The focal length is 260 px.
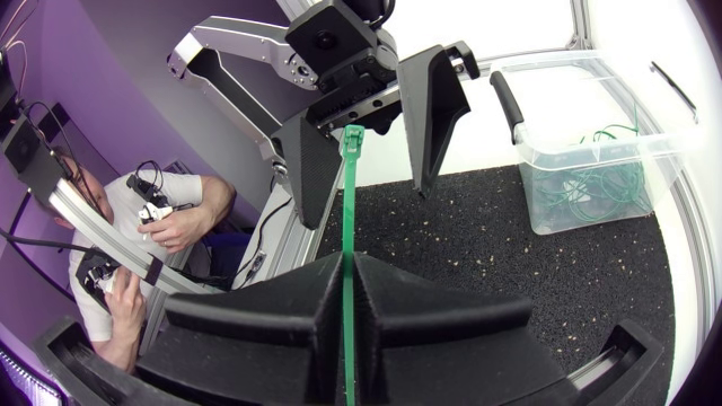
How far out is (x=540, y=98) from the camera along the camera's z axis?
0.882 ft

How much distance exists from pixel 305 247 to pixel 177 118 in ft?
3.858

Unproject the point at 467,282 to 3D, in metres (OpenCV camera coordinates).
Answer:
(0.151, 0.119, 0.292)

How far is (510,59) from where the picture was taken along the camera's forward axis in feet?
0.831

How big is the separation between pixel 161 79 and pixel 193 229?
1059mm

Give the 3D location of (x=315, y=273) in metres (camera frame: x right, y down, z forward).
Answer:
(-0.010, 0.025, 0.074)

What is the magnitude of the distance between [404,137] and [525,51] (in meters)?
0.444

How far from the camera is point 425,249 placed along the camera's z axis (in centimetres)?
35.3

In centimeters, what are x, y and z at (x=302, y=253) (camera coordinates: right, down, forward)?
(-8.3, 10.9, 43.3)

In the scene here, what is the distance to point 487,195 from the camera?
0.355 meters

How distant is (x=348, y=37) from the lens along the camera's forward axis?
0.150 metres

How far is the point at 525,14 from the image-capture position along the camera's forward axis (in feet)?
1.387

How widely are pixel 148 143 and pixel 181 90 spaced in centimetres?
40.0

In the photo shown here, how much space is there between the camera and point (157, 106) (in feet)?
3.273

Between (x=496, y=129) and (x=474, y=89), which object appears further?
(x=474, y=89)

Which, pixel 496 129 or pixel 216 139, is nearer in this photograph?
pixel 496 129

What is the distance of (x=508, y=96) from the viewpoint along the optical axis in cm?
20.8

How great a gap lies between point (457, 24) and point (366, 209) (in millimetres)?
531

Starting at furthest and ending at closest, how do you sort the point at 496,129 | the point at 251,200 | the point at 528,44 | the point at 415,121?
the point at 251,200, the point at 528,44, the point at 496,129, the point at 415,121

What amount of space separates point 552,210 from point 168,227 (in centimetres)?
66.7

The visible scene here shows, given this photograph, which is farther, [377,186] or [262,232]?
[262,232]

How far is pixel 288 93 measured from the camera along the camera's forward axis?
6.101ft

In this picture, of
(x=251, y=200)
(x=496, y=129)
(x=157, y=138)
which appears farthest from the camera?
(x=251, y=200)
